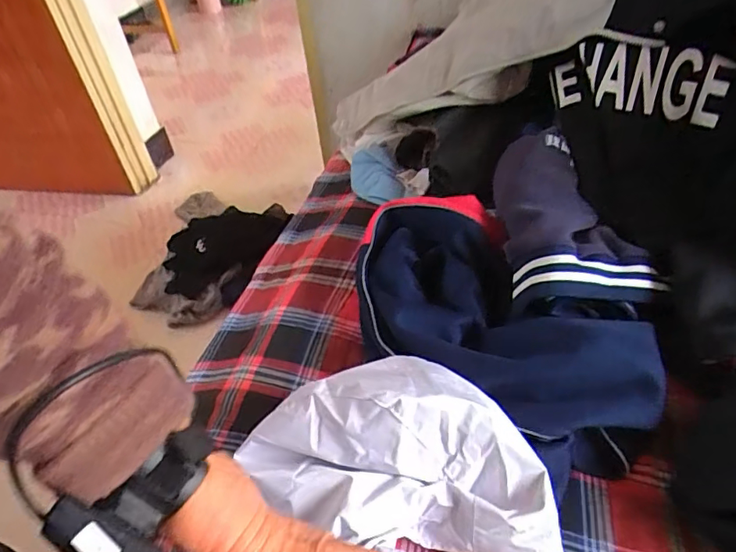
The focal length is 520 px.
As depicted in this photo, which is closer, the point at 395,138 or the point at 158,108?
the point at 395,138

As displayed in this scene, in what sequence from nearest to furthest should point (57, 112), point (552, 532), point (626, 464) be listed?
1. point (552, 532)
2. point (626, 464)
3. point (57, 112)

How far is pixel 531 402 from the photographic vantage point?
455 millimetres

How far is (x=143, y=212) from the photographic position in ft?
5.556

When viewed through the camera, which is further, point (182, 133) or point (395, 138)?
point (182, 133)

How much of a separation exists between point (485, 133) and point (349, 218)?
0.225m

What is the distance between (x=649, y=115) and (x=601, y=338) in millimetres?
270

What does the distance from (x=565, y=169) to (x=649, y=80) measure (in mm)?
129

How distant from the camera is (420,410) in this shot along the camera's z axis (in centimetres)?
41.3

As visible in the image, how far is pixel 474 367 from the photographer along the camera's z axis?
1.556 ft

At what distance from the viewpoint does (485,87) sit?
70.9cm

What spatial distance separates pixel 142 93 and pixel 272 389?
5.252 feet

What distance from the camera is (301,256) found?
697 mm

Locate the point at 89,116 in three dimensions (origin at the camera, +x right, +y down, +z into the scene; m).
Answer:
(-0.852, -0.489, 1.595)

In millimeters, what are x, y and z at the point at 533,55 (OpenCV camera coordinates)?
(206, -275, 650)

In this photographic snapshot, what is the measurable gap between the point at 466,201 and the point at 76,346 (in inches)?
16.64

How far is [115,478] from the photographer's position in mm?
297

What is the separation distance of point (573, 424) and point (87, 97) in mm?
1641

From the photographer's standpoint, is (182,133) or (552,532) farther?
(182,133)

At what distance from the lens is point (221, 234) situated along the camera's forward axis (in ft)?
4.652

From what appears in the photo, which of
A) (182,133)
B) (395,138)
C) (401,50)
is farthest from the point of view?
(182,133)

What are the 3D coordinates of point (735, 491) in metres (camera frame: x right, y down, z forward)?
(0.275, 0.161, 0.390)

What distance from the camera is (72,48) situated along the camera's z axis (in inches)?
58.13
